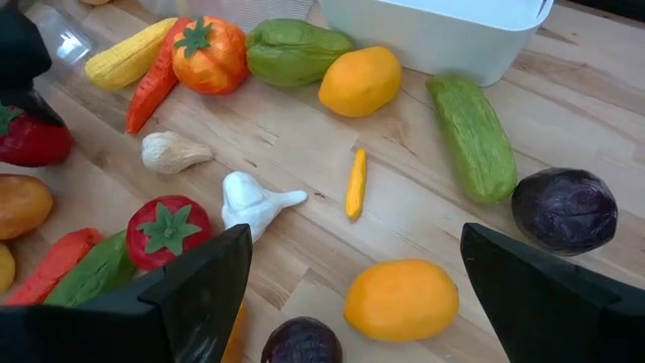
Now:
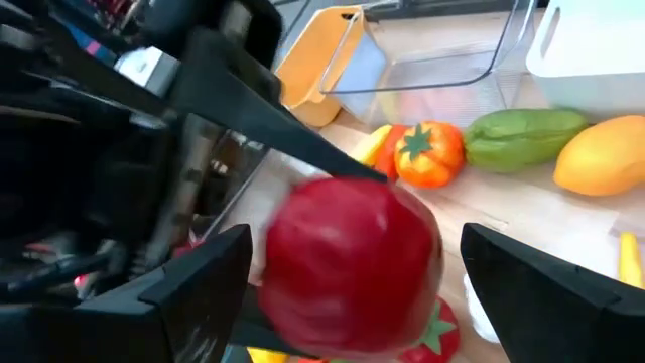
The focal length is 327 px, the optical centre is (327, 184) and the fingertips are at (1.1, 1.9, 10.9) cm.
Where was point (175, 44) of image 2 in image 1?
out of view
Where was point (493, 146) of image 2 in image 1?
[269, 53]
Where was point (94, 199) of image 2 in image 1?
out of view
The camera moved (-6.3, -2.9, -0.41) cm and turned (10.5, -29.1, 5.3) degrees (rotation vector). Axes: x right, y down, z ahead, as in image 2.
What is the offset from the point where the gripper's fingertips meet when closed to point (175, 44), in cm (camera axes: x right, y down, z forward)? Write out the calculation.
Match in image 1: out of view, so can't triangulate
Estimated depth ≈ 11.9 cm
Right of the camera = (x - centre x) * depth / focal length = (175 - 327) * 11.9 / 327 = -5.5 cm
Down from the camera = (y - centre y) * depth / focal length = (44 - 184) * 11.9 / 327 = -5.1 cm
From the fingertips = (right, down, depth) - fingertips = (-5.5, -5.1, 11.9) - (1.1, 1.9, 10.9) = (-6.6, -7.0, 1.0) cm
Would closing now pinch that exact spot? no
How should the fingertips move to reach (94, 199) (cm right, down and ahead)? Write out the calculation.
Match in image 1: out of view, so can't triangulate
Estimated depth ≈ 12.0 cm
Right of the camera ≈ -8.7 cm
Down from the camera ≈ 0.5 cm
From the fingertips = (right, down, depth) - fingertips = (-8.7, 0.5, 12.0) - (1.1, 1.9, 10.9) = (-9.8, -1.4, 1.1) cm
Would closing now pinch that exact spot? no
